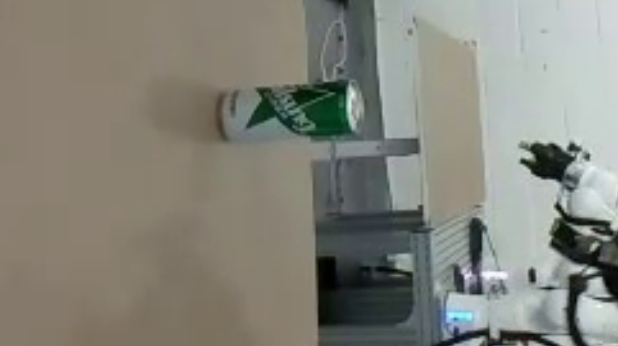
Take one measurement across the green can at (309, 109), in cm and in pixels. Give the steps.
Physical size ≈ 14.0 cm
Opposite edges: (219, 114), (362, 107)
Size in pixels = √((362 - 219)² + (114 - 107)²) = 143 px
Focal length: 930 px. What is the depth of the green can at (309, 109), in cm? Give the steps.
Depth = focal length × physical size / size in pixels = 930 × 14.0 / 143 = 91.0 cm
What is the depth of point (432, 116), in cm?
282.8
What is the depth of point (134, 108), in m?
0.737
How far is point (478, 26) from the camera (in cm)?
467.0
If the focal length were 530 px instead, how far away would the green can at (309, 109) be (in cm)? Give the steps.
Depth = focal length × physical size / size in pixels = 530 × 14.0 / 143 = 51.9 cm
